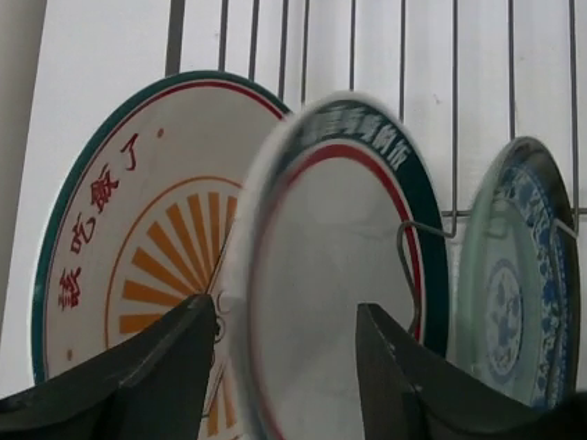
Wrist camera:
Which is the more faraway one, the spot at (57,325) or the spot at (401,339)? The spot at (57,325).
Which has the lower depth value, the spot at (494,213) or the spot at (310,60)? The spot at (494,213).
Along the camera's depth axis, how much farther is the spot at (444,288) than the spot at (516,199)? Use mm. Approx. 38 mm.
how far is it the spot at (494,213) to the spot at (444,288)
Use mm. Approx. 77 mm.
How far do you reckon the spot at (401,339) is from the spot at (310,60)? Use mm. Approx. 290 mm.
